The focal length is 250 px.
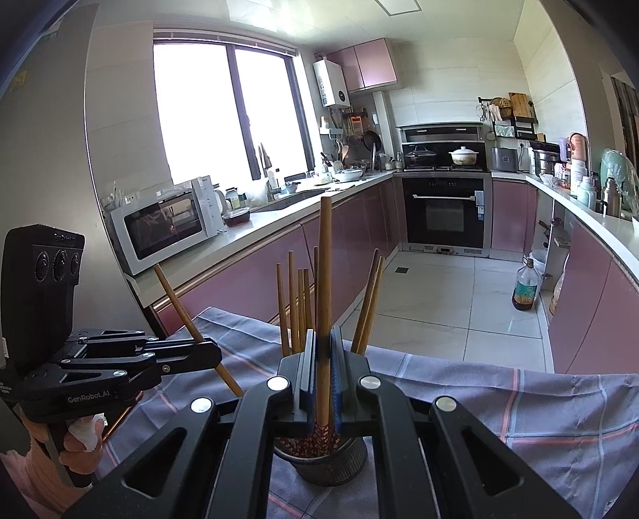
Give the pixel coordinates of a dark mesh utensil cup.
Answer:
(331, 458)

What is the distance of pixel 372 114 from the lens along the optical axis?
223.2 cm

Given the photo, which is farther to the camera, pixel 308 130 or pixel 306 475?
pixel 308 130

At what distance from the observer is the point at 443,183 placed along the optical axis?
1797 mm

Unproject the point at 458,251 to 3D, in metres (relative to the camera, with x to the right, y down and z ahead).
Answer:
(1.265, -0.233, 2.005)

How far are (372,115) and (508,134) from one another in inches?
58.39

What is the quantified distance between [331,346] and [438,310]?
5.118 ft

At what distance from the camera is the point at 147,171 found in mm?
905

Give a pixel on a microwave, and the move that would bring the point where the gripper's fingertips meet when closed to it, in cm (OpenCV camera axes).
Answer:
[163, 223], offset (-56.1, -22.7, 59.8)

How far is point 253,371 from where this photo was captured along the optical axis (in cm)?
35.5

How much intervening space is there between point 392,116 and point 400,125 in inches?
5.33

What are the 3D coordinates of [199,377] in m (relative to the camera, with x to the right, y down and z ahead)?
(-0.206, 0.170, 0.352)

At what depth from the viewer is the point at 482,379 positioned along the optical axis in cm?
24.0

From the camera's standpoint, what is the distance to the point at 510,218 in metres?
1.572

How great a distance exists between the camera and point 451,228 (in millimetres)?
1954

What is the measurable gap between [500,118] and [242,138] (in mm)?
2321

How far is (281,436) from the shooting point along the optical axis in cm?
6.3

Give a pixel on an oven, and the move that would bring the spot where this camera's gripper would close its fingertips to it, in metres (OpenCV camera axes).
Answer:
[443, 211], offset (1.078, -0.615, 1.790)

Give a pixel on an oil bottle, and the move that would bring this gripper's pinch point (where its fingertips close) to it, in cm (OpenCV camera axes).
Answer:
(524, 288), offset (127.1, 3.3, 101.3)

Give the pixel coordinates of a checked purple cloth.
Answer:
[519, 403]

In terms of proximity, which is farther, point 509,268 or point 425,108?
point 425,108

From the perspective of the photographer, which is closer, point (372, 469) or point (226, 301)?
point (372, 469)
